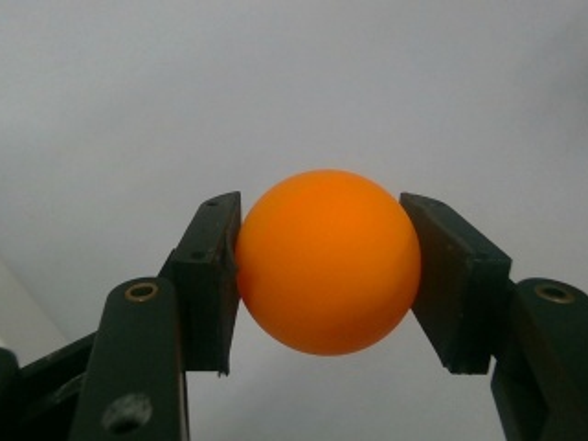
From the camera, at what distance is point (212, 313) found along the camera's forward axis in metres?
0.077

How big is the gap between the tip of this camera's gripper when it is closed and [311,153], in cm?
14.9

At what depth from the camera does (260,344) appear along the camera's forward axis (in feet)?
0.667

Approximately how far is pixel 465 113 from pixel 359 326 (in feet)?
0.826

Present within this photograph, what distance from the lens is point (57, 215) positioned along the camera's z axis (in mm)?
214

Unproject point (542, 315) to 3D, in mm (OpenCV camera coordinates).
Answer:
(41, 16, 66)

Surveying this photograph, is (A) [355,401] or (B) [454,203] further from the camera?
(B) [454,203]

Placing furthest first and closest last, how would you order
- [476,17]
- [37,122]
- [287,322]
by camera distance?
[476,17], [37,122], [287,322]

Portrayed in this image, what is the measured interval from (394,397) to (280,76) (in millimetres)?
211

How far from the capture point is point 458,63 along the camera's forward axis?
30.5 cm

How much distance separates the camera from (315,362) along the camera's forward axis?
20.4 centimetres

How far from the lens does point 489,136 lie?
282mm

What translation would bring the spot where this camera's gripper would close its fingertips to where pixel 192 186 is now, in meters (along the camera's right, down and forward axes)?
(-0.066, -0.022, 0.121)

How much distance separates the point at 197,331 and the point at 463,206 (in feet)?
0.722

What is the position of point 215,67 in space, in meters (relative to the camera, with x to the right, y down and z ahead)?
(-0.053, -0.105, 0.269)

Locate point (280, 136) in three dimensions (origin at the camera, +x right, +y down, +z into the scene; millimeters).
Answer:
(-9, -53, 255)

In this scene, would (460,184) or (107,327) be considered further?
(460,184)

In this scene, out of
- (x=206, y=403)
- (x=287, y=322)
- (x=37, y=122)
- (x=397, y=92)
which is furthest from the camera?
(x=397, y=92)

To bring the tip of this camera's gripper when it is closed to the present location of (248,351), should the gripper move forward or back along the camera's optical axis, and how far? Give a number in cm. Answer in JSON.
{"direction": "forward", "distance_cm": 8.9}

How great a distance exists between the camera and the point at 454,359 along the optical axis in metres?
0.081

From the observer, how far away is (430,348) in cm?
21.6

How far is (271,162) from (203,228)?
0.537 ft

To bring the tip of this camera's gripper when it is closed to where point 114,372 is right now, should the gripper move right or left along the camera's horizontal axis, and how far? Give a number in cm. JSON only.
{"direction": "left", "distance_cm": 3.0}

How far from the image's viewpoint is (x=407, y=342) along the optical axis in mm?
215

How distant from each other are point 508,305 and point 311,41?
0.263 metres

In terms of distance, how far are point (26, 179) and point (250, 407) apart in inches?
6.92

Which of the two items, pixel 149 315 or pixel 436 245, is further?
pixel 436 245
